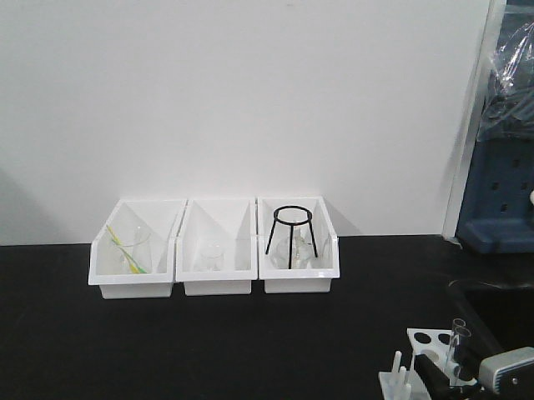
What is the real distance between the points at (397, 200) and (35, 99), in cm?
82.9
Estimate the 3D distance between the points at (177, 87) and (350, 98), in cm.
36.5
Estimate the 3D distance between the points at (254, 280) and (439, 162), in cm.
51.9
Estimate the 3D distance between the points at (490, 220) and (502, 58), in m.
0.374
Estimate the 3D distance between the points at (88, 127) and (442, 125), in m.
0.778
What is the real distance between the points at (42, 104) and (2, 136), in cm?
11.7
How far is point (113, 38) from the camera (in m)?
0.812
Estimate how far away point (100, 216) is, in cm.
96.9
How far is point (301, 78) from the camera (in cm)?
85.7
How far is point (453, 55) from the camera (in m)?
0.852
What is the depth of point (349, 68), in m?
0.852
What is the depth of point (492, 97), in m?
0.815
